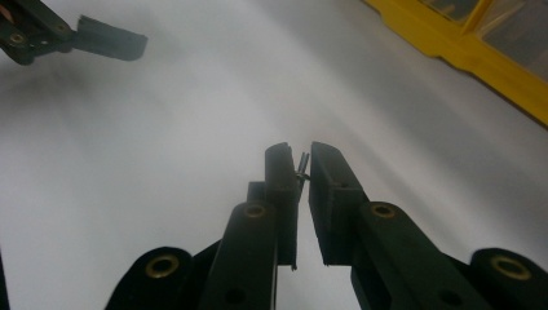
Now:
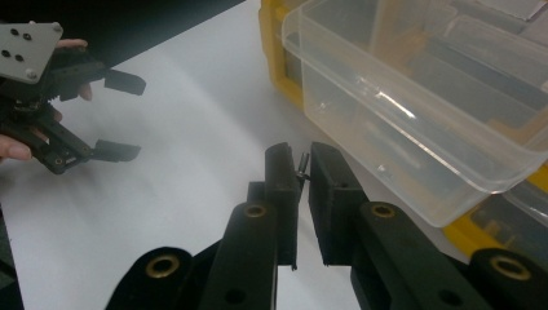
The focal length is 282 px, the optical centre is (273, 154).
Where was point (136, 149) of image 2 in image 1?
[139, 39]
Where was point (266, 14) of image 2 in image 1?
out of view
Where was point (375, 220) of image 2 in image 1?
on the gripper
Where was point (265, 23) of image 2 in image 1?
out of view
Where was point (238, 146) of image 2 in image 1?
[283, 56]
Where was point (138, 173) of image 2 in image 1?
[147, 87]
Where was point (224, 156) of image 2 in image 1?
[263, 68]
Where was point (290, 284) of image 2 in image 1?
hidden
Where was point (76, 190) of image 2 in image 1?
[67, 105]
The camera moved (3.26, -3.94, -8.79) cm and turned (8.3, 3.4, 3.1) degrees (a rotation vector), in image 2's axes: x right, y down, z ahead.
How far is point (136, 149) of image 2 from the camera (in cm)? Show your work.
In image 1: (139, 39)
Lens distortion: small
Without the rotation = (139, 39) rotated by (-8.3, -3.4, -3.1) degrees = (120, 89)
Shift in y = 89 - 149 = -60 px
Pixels from centre = 89 - 154 = -65 px
Depth = (focal length * move down - pixels from centre * move ahead) / shift = (282 * (-3.94) - (-65) * (-8.79)) / (-60) = (-1111.08 - 571.35) / (-60) = -1682.43 / (-60) = 28.0 cm
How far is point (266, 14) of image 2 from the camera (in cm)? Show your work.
In image 1: out of view, so can't triangulate
Estimated depth: about 28.9 cm
